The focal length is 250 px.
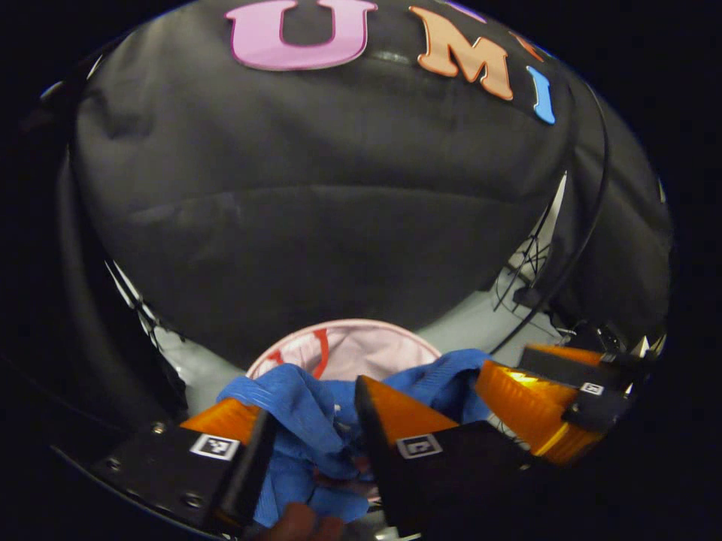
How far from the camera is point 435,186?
520 millimetres

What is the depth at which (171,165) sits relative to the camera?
0.305 metres

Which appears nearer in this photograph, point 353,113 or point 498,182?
point 353,113

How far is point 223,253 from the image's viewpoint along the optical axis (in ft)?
1.447

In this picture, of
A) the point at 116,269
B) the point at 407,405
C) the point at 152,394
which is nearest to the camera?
the point at 407,405

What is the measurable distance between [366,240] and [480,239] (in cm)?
33.4

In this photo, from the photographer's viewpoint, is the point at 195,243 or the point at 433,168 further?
the point at 433,168

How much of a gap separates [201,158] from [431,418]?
510mm

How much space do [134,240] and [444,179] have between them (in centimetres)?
71.4

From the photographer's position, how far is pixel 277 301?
555 mm

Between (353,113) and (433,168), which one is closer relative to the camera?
(353,113)

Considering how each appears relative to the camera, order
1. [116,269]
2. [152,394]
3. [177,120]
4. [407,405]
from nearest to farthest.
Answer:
[407,405] < [177,120] < [116,269] < [152,394]

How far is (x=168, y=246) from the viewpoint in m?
0.378

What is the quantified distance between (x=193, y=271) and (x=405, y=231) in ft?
1.638

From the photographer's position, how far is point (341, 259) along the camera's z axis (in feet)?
1.844

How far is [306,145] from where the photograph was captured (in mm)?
384

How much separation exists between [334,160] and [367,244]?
0.230 meters

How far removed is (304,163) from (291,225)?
14.6cm

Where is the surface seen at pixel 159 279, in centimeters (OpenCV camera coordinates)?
(-44.3, 2.0, 39.8)

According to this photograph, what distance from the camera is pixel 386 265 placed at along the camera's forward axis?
61.8 cm

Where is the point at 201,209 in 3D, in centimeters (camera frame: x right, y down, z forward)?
(-30.2, -14.0, 37.7)

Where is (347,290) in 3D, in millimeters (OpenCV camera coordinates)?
(-36, 59, 626)

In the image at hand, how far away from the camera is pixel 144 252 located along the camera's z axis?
35.4cm
